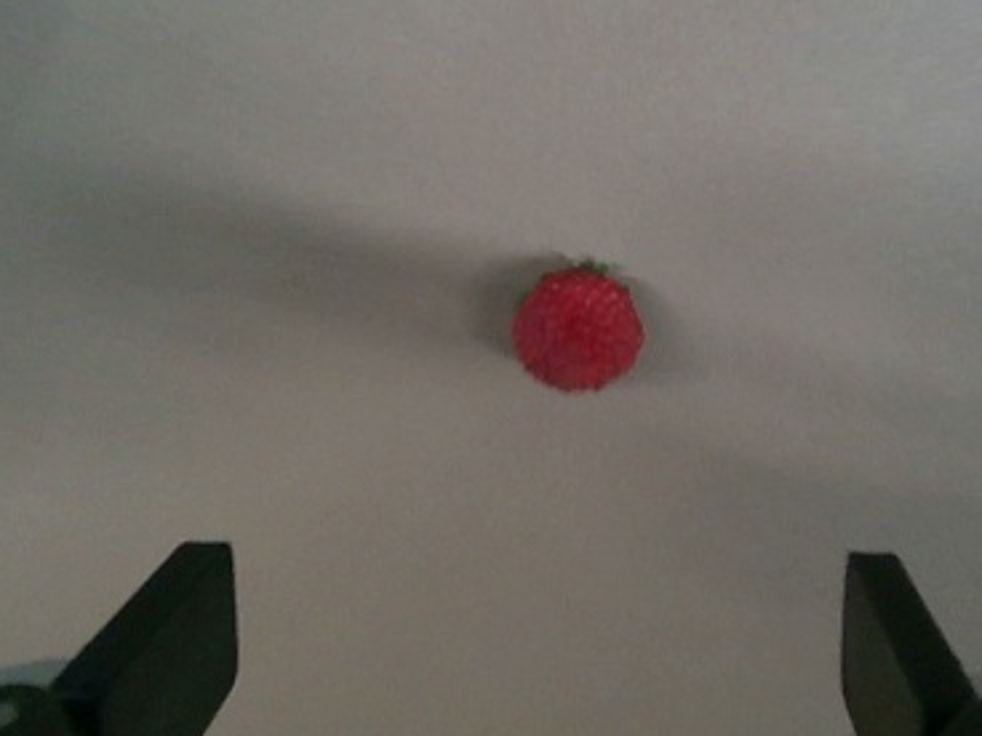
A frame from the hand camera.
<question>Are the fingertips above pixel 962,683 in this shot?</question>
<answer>Yes.</answer>
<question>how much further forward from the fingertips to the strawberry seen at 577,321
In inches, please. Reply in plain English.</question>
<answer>Along the tool axis, the strawberry seen at 577,321 sits beyond the tool tip by 3.5 in.</answer>
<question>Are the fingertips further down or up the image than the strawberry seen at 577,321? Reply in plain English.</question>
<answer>The fingertips are further down in the image.</answer>
